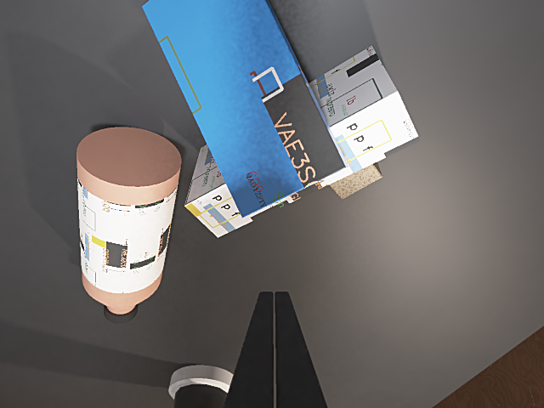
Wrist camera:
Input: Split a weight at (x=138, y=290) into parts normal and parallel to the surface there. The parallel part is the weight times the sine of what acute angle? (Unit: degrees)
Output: 35
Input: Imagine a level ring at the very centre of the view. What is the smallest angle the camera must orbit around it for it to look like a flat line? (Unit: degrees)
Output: 49
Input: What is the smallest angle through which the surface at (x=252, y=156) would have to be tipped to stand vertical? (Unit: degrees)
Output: 53
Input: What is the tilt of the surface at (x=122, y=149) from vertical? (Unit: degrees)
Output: 0
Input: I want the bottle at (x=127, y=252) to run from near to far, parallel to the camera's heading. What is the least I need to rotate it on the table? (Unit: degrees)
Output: 16
